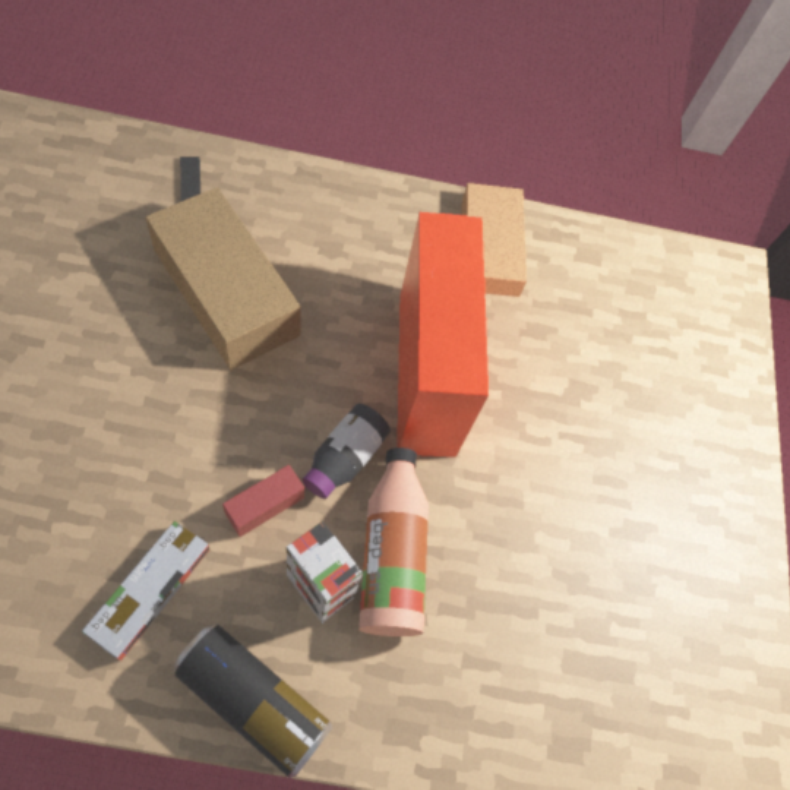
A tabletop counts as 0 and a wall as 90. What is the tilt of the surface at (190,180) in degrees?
0
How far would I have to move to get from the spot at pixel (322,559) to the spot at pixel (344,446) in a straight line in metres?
0.140
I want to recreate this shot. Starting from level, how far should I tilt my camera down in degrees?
64
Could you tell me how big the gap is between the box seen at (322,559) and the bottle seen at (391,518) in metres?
0.006
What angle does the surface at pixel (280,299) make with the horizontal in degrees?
0
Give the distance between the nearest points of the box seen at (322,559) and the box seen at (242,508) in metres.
0.052
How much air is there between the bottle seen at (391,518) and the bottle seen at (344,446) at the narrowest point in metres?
0.010
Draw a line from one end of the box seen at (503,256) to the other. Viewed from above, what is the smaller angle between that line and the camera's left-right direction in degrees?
88
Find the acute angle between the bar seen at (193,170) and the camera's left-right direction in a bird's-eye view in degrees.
83
